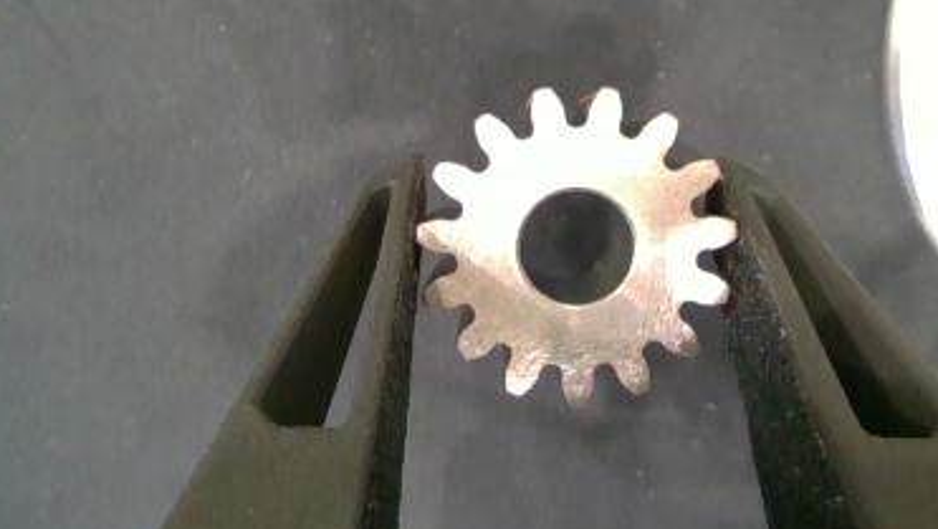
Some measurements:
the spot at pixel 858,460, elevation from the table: 9.3 centimetres
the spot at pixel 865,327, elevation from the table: 7.5 centimetres
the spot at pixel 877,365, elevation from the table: 8.0 centimetres
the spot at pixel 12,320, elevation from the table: 0.0 centimetres
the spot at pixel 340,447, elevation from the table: 9.1 centimetres
